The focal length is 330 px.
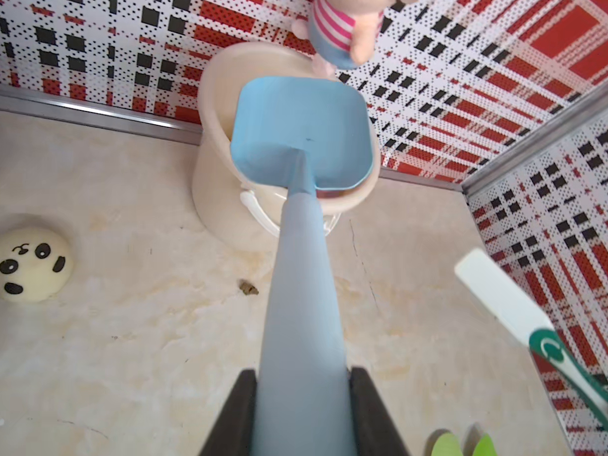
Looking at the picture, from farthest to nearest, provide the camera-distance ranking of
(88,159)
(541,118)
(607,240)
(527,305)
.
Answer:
(541,118) → (607,240) → (88,159) → (527,305)

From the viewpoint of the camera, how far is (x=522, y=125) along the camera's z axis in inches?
27.08

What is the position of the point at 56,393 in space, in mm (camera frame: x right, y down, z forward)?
(-229, 142, 321)

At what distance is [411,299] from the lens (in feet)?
1.907

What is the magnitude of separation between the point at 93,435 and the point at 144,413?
44 mm

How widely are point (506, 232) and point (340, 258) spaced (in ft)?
1.588

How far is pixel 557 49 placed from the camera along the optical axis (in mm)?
521

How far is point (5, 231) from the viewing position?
1.137 ft

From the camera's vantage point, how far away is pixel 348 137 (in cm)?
16.8

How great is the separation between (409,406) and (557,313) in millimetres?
425

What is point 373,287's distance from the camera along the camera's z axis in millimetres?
551

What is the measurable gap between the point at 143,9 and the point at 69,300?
0.320 meters

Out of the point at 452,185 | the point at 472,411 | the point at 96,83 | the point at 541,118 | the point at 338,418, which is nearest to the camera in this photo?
the point at 338,418

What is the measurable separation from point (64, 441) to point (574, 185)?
877 millimetres

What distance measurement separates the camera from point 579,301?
66.6cm

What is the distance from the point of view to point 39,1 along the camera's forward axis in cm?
34.9

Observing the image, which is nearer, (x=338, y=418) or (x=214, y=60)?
(x=338, y=418)

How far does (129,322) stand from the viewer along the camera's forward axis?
37.0 centimetres

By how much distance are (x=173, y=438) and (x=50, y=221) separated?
255 mm

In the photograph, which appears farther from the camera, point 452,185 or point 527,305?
point 452,185

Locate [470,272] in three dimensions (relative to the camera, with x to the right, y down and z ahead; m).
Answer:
(0.159, 0.038, 0.326)

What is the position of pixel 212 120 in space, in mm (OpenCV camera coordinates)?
(-84, -93, 298)

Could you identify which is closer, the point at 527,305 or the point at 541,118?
the point at 527,305
